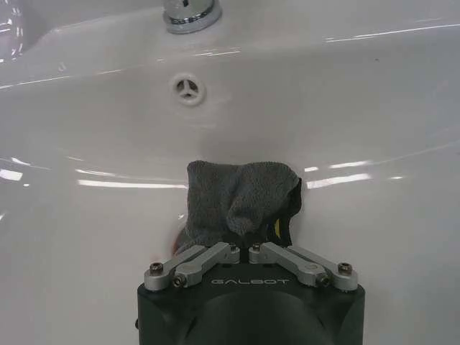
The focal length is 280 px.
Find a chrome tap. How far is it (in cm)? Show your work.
Pixel: (190, 14)
Edges: (163, 17), (219, 17)
Size in pixels = 219 - 163 = 56 px
Physical size ≈ 4.6 cm
Depth = focal length * physical size / size in pixels = 280 * 4.6 / 56 = 23.0 cm
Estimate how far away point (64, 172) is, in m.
0.28
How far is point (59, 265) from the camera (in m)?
0.27
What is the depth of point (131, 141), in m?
0.26
